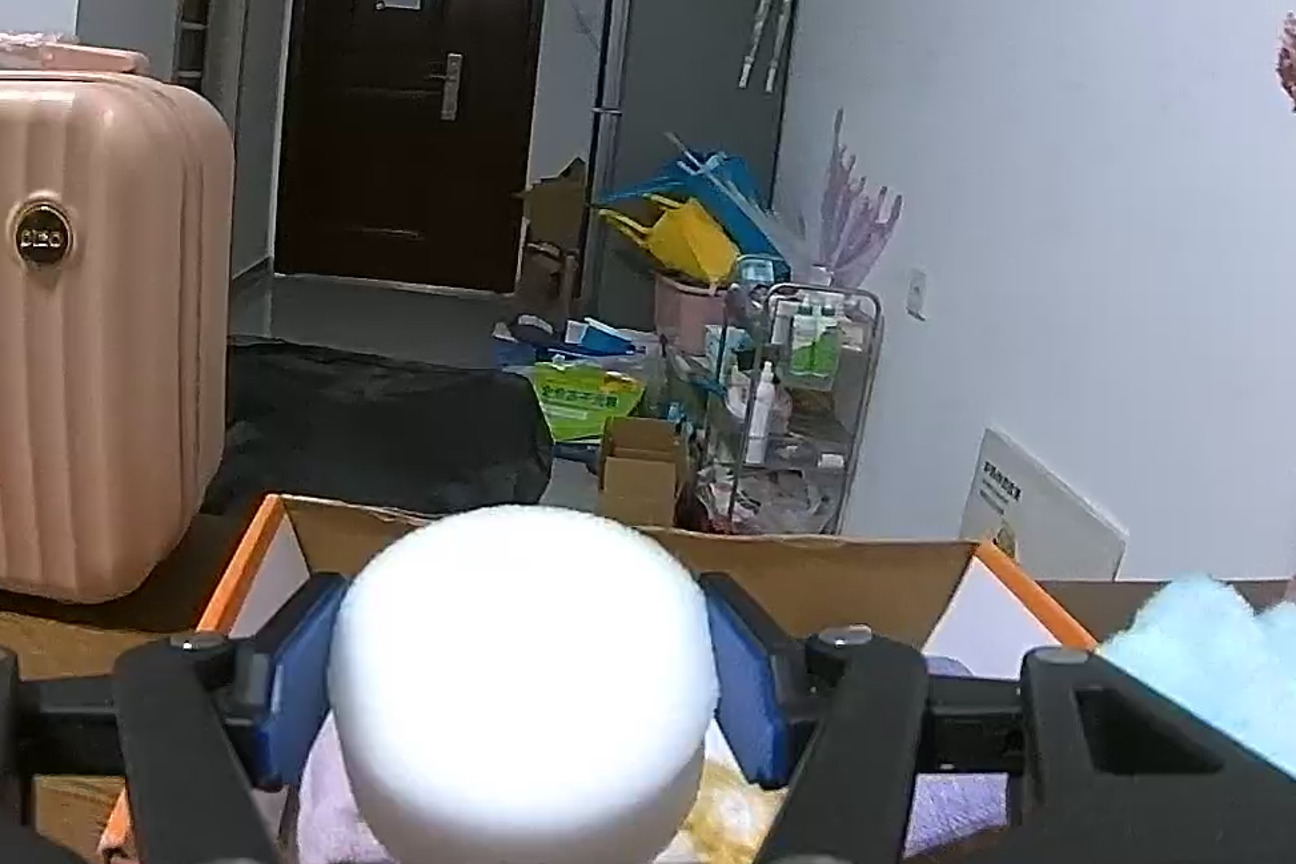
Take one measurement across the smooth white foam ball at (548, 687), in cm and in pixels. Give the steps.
Physical span: about 4.9 cm
Opposite edges: (329, 687), (718, 687)
Span in the image = 718 - 329 = 389 px
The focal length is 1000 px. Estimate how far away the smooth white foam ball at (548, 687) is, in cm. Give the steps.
Depth = focal length * physical span / span in the image = 1000 * 4.9 / 389 = 12.6 cm
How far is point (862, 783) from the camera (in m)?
0.074
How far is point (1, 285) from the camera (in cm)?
36.4
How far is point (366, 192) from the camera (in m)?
4.703
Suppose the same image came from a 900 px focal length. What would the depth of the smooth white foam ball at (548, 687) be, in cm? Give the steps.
Depth = focal length * physical span / span in the image = 900 * 4.9 / 389 = 11.3 cm
